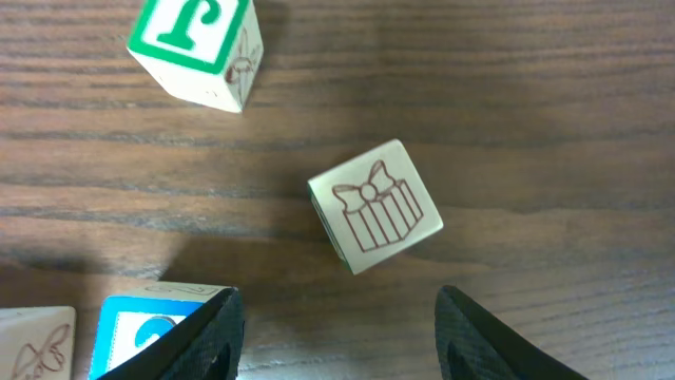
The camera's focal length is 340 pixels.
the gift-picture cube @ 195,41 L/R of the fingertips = Left.
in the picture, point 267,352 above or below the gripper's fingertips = Below.
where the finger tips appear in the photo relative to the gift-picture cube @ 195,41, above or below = Below.
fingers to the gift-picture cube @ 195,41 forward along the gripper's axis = 0.04 metres.
